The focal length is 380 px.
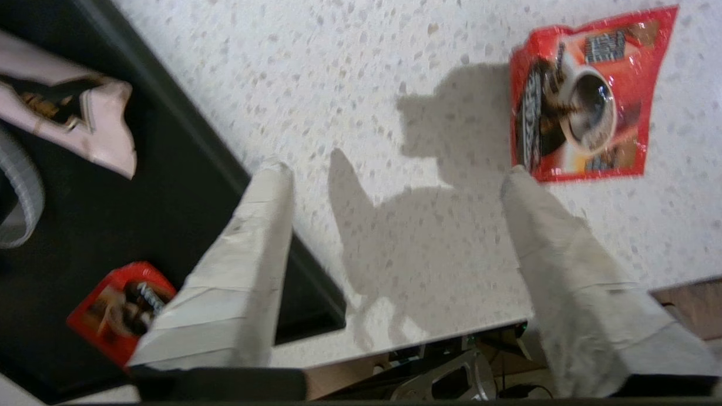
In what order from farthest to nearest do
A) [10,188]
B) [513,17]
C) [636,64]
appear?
[10,188]
[513,17]
[636,64]

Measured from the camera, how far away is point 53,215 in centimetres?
22.6

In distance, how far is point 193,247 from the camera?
21.7 cm

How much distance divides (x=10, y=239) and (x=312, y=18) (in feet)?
0.70

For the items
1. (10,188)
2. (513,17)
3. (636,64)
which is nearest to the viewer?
(636,64)

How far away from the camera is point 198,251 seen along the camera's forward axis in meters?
0.22

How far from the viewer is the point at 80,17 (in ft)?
0.51

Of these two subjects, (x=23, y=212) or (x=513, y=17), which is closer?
(x=513, y=17)

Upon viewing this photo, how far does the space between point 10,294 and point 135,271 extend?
5.08 inches

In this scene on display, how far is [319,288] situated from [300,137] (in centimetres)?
8.1

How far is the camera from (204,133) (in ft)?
0.57

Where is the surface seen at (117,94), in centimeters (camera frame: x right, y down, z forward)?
(-10.2, -4.6, 16.0)

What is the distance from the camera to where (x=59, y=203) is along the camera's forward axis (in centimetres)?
21.9

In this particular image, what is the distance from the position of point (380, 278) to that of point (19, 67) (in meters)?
0.19

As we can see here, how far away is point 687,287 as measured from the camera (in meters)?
0.17

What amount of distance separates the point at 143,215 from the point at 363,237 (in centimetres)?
12.3

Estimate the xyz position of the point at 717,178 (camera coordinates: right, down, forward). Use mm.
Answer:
(152, -11, 157)

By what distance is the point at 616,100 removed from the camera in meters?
0.12

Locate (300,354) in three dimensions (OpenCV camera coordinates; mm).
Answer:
(-41, 103, 257)

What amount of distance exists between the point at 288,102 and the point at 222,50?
35 millimetres

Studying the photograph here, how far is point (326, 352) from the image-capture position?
25.0cm

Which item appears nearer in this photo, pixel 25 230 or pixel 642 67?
pixel 642 67

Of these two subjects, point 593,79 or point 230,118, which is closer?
point 593,79
